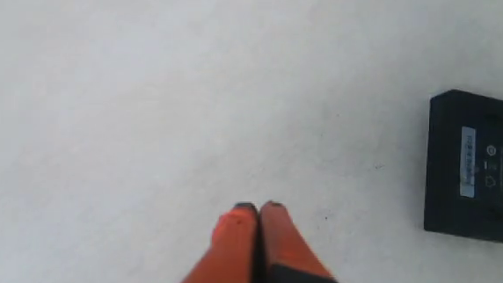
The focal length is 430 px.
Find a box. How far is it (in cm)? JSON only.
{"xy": [478, 166], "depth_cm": 24.4}
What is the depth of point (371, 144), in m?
0.27
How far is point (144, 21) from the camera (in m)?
0.25
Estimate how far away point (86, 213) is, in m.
0.23
